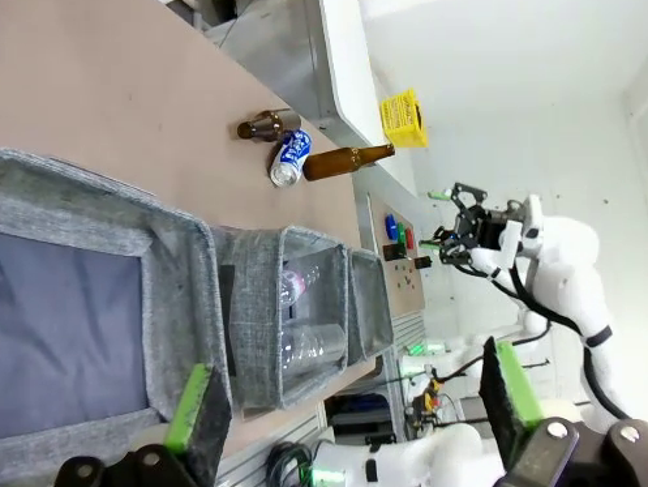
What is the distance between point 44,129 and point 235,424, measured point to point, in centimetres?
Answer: 41.7 centimetres
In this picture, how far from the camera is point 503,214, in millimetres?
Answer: 766 millimetres
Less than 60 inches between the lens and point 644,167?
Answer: No
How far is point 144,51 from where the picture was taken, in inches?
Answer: 20.4 inches
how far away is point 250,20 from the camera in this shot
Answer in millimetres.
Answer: 2145 millimetres
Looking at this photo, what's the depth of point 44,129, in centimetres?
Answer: 36.8 centimetres
